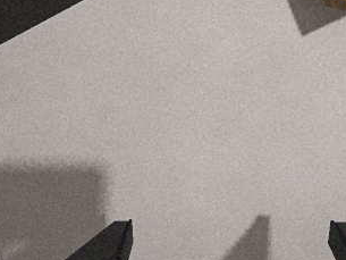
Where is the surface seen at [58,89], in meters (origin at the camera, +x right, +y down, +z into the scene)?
(-0.050, -0.018, 0.173)

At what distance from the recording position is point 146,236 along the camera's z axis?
19.8 centimetres

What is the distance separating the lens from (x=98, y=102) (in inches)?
6.85

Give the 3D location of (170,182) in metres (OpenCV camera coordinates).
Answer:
(-0.001, 0.025, 0.185)

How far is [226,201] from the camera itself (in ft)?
0.610

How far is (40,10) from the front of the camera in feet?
0.530

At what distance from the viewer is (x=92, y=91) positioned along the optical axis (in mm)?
172

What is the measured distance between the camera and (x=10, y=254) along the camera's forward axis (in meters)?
0.210

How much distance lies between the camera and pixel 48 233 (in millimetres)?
203

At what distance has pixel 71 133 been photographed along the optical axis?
181mm

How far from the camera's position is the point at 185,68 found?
6.45 inches
